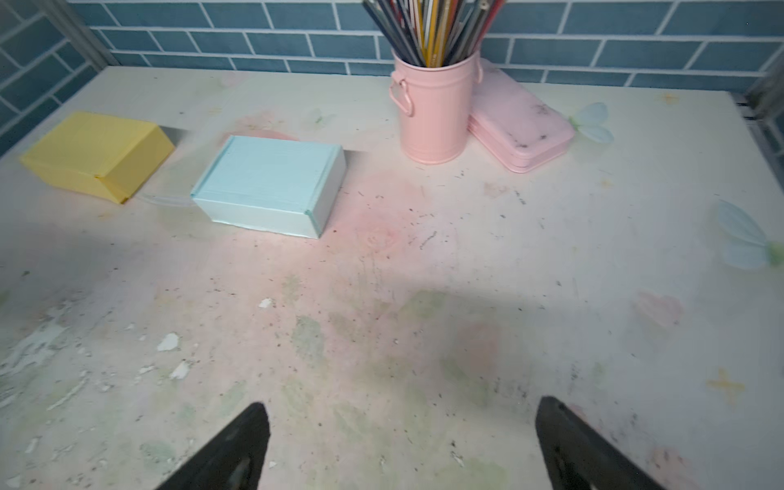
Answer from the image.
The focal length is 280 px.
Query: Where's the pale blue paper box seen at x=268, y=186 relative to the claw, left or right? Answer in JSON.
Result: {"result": "left"}
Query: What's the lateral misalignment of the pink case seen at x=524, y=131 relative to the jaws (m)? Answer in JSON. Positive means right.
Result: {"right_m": 0.160}
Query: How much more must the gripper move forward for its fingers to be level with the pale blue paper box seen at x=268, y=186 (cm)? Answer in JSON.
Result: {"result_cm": 26.1}
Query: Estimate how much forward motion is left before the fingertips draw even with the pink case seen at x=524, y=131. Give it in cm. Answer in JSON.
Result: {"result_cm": 30.9}
